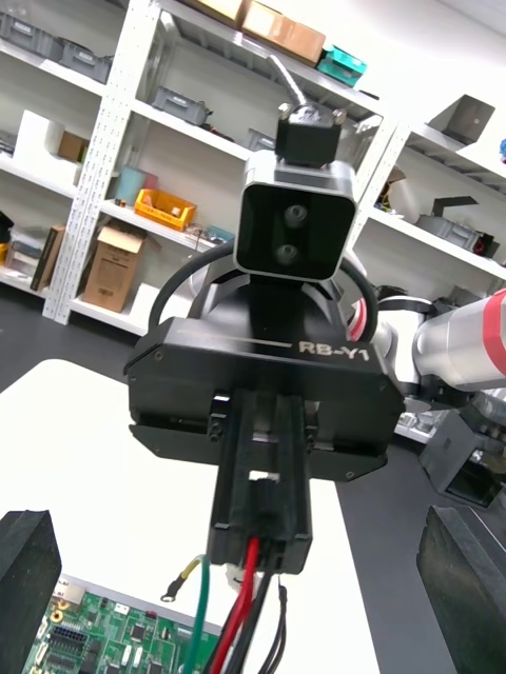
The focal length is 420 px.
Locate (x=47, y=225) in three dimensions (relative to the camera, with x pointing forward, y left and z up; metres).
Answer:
(2.826, 1.385, 0.755)

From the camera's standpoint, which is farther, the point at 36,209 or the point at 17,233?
the point at 36,209

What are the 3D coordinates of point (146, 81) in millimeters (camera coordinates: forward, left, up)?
(2358, 595, 1465)

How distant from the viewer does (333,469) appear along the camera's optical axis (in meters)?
0.187

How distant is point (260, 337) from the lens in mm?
173

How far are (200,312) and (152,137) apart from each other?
292.0 centimetres

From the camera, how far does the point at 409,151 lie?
9.174 feet

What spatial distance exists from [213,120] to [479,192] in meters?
1.891

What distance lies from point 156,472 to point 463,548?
73.9cm

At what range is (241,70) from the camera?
258.9 centimetres

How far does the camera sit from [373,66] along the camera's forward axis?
99.13 inches

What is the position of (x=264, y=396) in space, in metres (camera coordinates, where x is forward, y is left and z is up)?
(0.168, -0.006, -0.025)

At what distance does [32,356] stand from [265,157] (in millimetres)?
2273

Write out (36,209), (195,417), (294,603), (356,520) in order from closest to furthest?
(195,417)
(294,603)
(356,520)
(36,209)

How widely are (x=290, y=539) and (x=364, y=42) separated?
3075 millimetres

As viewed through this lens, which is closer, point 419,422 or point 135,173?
point 135,173

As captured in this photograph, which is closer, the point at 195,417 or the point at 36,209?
the point at 195,417

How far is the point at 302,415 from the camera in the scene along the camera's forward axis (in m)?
0.160

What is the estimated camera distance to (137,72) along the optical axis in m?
2.173

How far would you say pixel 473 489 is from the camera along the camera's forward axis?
2618 mm

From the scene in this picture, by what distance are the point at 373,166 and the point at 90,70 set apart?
166.1 centimetres

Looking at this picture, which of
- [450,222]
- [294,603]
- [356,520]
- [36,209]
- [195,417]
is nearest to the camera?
[195,417]

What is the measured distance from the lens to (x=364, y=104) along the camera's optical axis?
226.7cm
